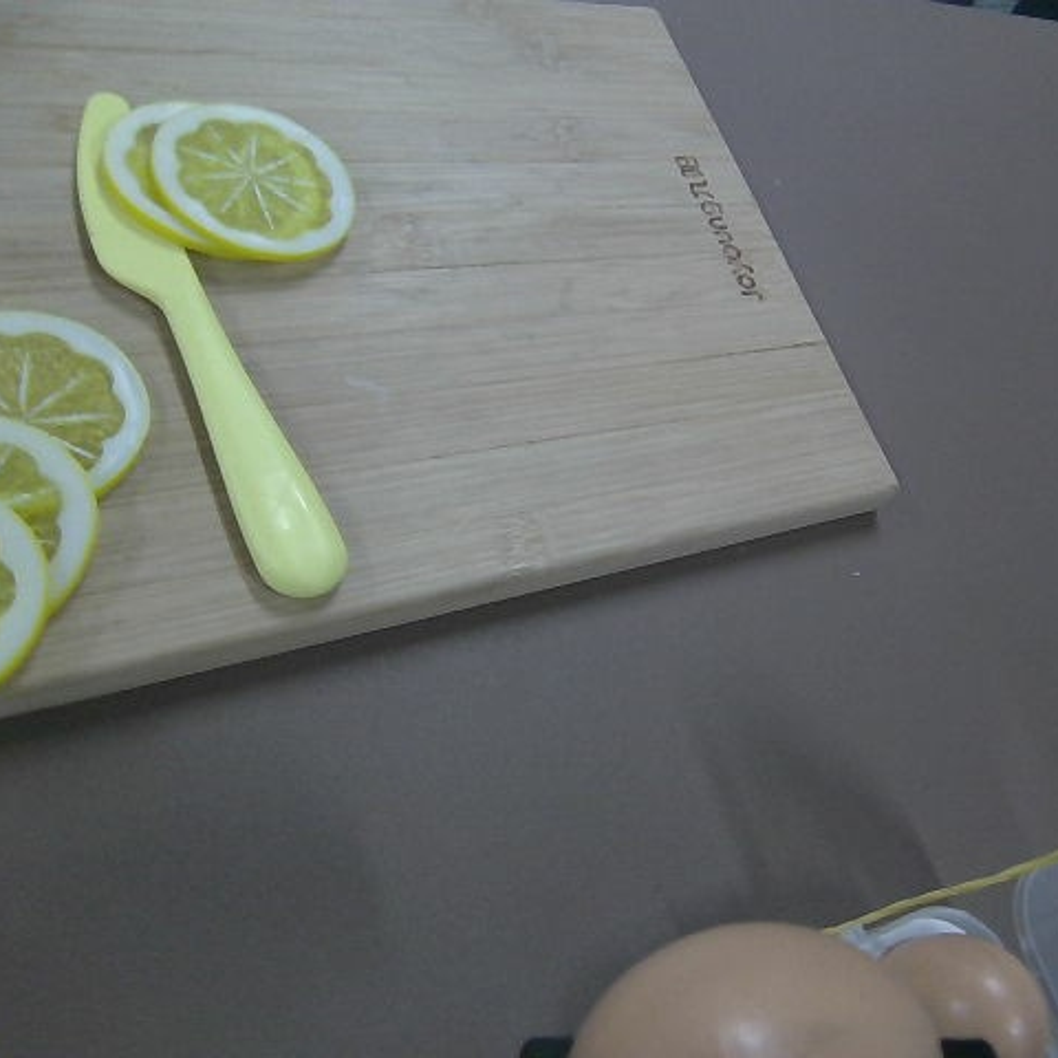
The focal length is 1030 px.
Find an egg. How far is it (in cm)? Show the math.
Position in the image: (743, 990)
Opposite edges: (609, 989), (907, 989)
Size in pixels = 907 - 609 = 298 px
Physical size ≈ 4.6 cm
Distance = focal length * physical size / size in pixels = 1030 * 4.6 / 298 = 15.9 cm
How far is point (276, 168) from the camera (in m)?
0.309
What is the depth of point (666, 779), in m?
0.298
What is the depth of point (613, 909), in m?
0.275
